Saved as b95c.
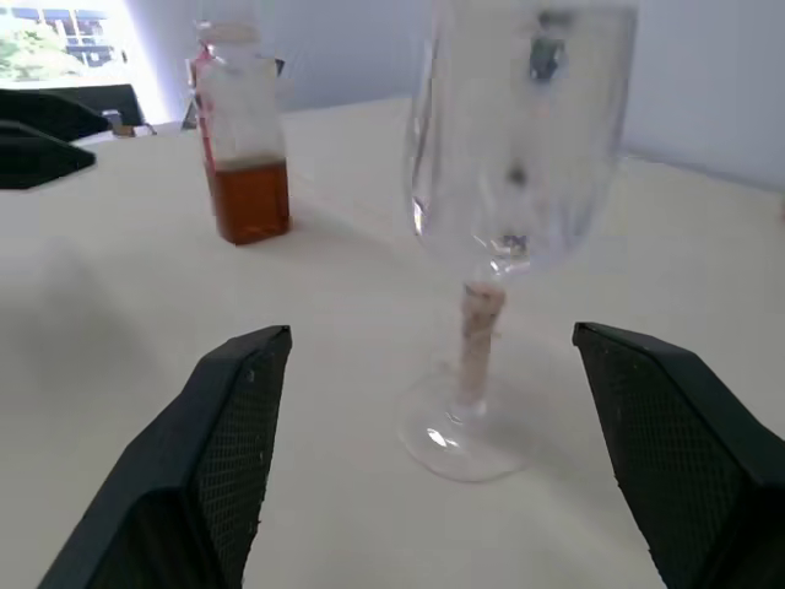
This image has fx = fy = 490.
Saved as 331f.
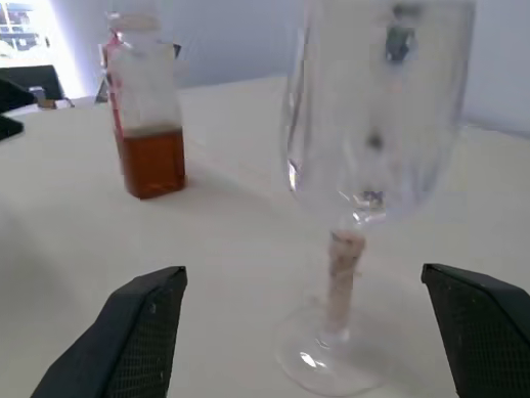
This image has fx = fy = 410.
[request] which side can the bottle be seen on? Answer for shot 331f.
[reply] left
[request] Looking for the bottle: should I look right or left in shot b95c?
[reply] left
